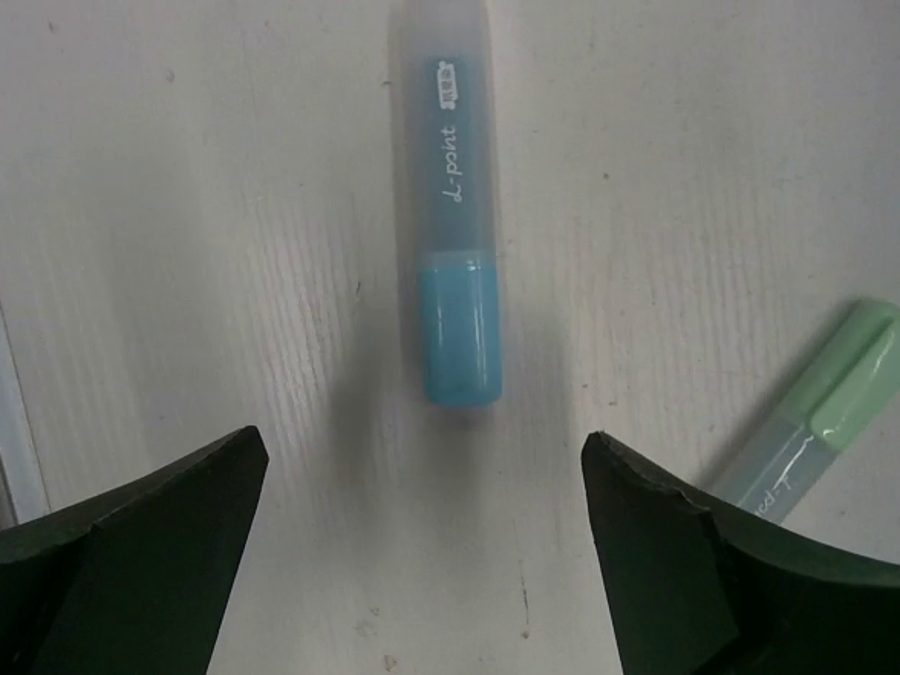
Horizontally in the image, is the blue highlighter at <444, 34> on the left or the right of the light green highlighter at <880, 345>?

left

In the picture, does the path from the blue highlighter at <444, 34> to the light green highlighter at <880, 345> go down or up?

down

